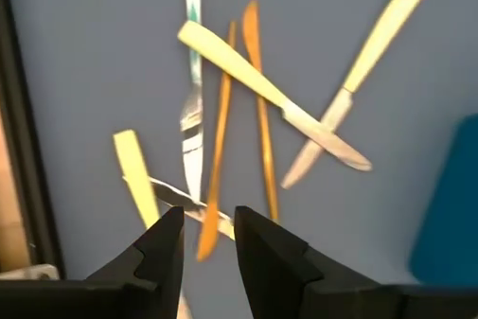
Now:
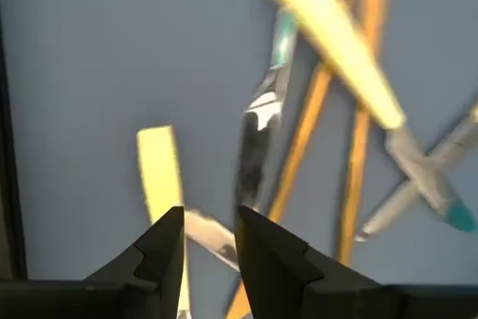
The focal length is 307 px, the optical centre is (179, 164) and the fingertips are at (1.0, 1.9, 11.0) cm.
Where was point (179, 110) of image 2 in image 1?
[137, 118]
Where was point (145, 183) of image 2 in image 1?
[122, 166]
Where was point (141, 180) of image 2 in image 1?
[119, 165]
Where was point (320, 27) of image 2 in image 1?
[216, 57]
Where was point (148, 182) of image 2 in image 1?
[124, 166]
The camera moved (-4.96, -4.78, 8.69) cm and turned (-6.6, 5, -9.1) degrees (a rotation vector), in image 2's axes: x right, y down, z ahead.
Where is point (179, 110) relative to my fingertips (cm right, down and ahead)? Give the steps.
Same point in image 1: (137, 118)
Lens distortion: small
Corrected for the turn = (137, 118) rotated by (6.6, -5, 9.1) degrees = (119, 72)
Parallax in x = 119 − 179 = -60 px
Pixels from centre = 119 − 179 = -60 px
Depth = (focal length × move right − pixels from centre × move ahead) ÷ parallax = (307 × (-4.96) − (-60) × 8.69) ÷ (-60) = (-1522.72 − (-521.4)) ÷ (-60) = -1001.32 ÷ (-60) = 16.7 cm
Right of the camera = (x − centre x) × depth ÷ focal length = (179 − 179) × 16.7 ÷ 307 = 0.0 cm
Down from the camera = (y − centre y) × depth ÷ focal length = (110 − 164) × 16.7 ÷ 307 = -2.9 cm
Offset = (right, down, depth) − fingertips = (0.0, -2.9, 16.7) − (1.0, 1.9, 11.0) = (-1.0, -4.8, 5.7) cm
Between the fingers? no
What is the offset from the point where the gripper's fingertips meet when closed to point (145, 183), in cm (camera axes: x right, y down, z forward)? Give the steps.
Same point in image 1: (122, 166)
Lens distortion: small
Corrected for the turn = (122, 166) rotated by (6.6, -5, 9.1) degrees = (97, 119)
Parallax in y = 119 − 183 = -64 px
Pixels from centre = 119 − 164 = -45 px
Depth = (focal length × move down − pixels from centre × move ahead) ÷ parallax = (307 × (-4.78) − (-45) × 8.69) ÷ (-64) = (-1467.46 − (-391.05)) ÷ (-64) = -1076.41 ÷ (-64) = 16.8 cm
Right of the camera = (x − centre x) × depth ÷ focal length = (145 − 179) × 16.8 ÷ 307 = -1.9 cm
Down from the camera = (y − centre y) × depth ÷ focal length = (183 − 164) × 16.8 ÷ 307 = 1.0 cm
Offset = (right, down, depth) − fingertips = (-1.9, 1.0, 16.8) − (1.0, 1.9, 11.0) = (-2.9, -0.9, 5.8) cm
Between the fingers? no
